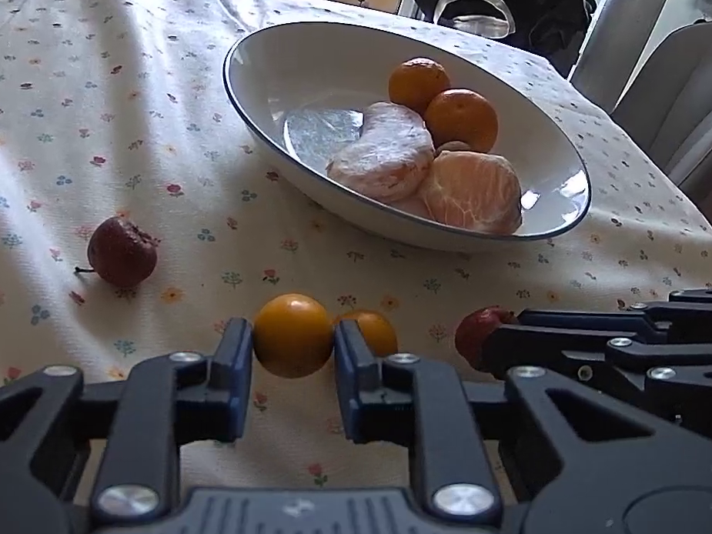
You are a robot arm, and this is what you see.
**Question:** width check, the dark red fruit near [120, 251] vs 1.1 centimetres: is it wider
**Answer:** Yes

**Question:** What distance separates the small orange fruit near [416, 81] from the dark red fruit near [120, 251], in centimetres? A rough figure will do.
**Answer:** Approximately 21 centimetres.

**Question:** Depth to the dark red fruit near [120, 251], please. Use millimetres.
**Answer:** About 196 millimetres from the camera.

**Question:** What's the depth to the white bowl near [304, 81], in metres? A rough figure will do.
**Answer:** Close to 0.34 metres.

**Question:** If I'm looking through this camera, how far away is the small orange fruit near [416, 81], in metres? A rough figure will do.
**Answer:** Its depth is about 0.34 metres.

